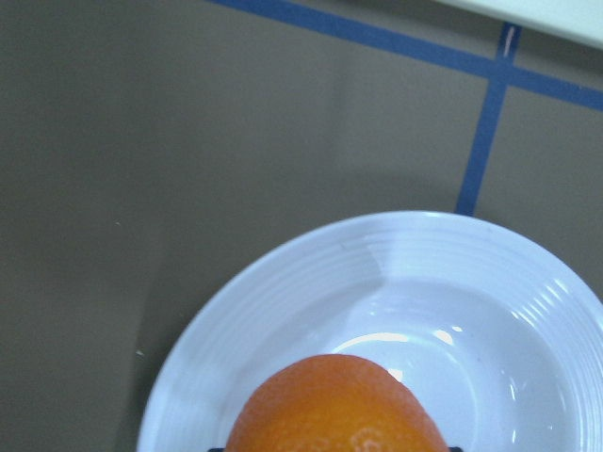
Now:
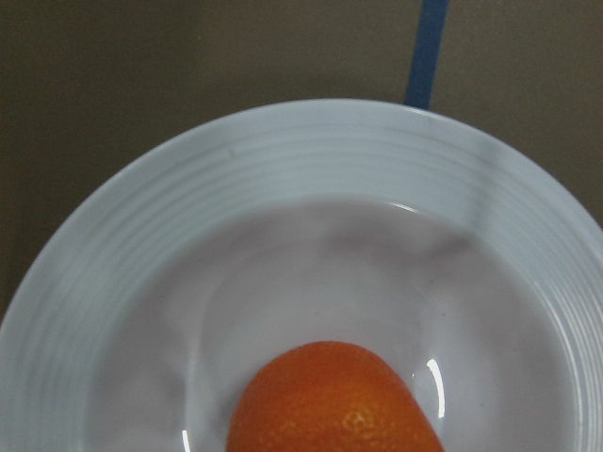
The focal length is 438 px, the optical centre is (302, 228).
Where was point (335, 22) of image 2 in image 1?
[411, 133]
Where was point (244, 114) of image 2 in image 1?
[356, 220]
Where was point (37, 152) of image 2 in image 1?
[177, 226]
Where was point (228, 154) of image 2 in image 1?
[342, 248]
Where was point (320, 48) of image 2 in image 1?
[398, 153]
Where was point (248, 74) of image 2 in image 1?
[342, 172]
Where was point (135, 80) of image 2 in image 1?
[256, 173]
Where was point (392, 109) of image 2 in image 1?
[462, 220]
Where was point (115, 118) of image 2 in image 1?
[239, 202]
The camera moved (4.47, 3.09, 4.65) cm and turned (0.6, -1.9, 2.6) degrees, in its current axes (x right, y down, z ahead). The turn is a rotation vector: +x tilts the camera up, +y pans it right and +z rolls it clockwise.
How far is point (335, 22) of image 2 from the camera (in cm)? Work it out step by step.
Same point in image 1: (411, 133)
Lens distortion: small
With the camera's turn undone = (411, 133) rotated by (-0.6, 1.9, -2.6) degrees = (422, 132)
Parallax in y = 132 - 22 = 110 px
Pixels from centre = 132 - 228 = -96 px
Depth = (focal length * move down - pixels from centre * move ahead) / parallax = (438 * 3.09 - (-96) * 4.65) / 110 = (1353.42 - (-446.4)) / 110 = 1799.82 / 110 = 16.4 cm
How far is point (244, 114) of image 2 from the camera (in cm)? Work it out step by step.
Same point in image 1: (356, 220)
Lens distortion: small
With the camera's turn undone = (356, 220) rotated by (-0.6, 1.9, -2.6) degrees = (370, 222)
Parallax in x = 370 - 244 = 126 px
Pixels from centre = 370 - 302 = 68 px
Depth = (focal length * move right - pixels from centre * move ahead) / parallax = (438 * 4.47 - 68 * 4.65) / 126 = (1957.86 - 316.2) / 126 = 1641.66 / 126 = 13.0 cm
